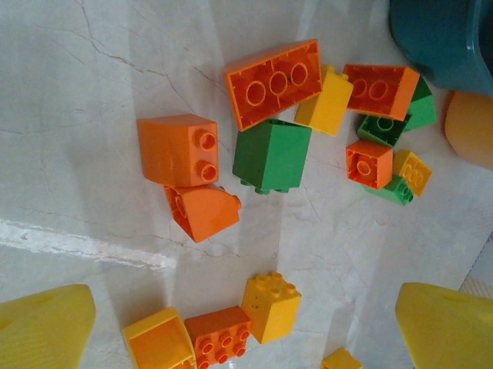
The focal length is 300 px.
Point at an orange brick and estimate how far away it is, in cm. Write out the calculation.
Position in the image: (384, 88)
Edge pixels: (352, 83), (412, 95)
Size in pixels = √((412 − 352)² + (95 − 83)²) = 61 px
Physical size ≈ 4.1 cm
Depth = focal length × physical size ÷ size in pixels = 300 × 4.1 ÷ 61 = 20.2 cm
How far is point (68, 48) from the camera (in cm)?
12.8
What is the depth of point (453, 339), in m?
0.070
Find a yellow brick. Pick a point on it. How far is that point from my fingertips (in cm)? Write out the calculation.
Where the fingertips would meet: pixel (244, 299), depth ≈ 9.3 cm
Yellow brick: pixel (320, 113), depth ≈ 20.5 cm
Ahead = object depth − fingertip depth = 20.5 − 9.3 = 11.2 cm
Right of the fingertips ≈ 5.3 cm
Down from the fingertips ≈ -8.4 cm
Distance = √(ahead² + right² + down²) = √(11.2² + 5.3² + (-8.4)²) = 15.0 cm
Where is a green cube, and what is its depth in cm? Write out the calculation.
Position in the image: (273, 147)
Edge pixels: (235, 149), (303, 164)
Size in pixels = √((303 − 235)² + (164 − 149)²) = 70 px
Physical size ≈ 4.3 cm
Depth = focal length × physical size ÷ size in pixels = 300 × 4.3 ÷ 70 = 18.4 cm
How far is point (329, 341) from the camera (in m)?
0.365
